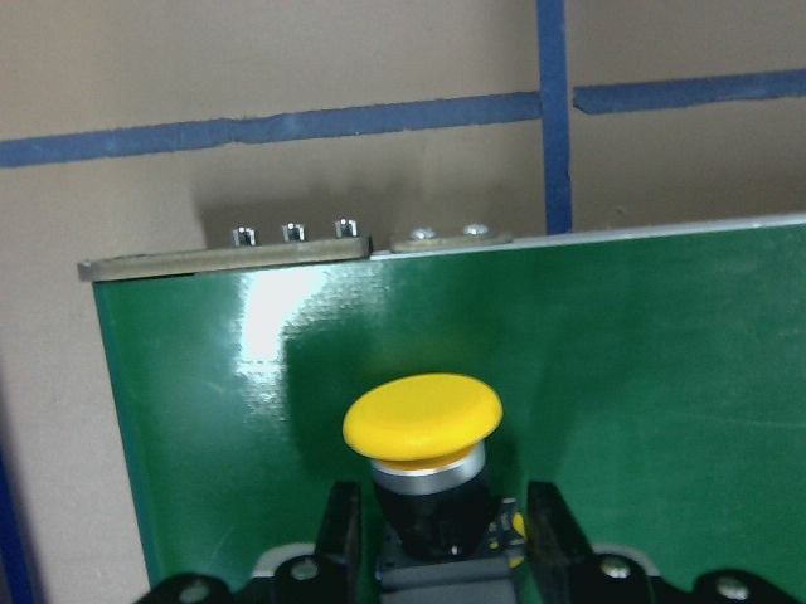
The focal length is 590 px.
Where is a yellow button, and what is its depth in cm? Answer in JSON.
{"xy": [430, 415], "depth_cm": 14.6}
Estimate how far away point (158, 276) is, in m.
0.17
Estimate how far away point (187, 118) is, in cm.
21.8
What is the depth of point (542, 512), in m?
0.13
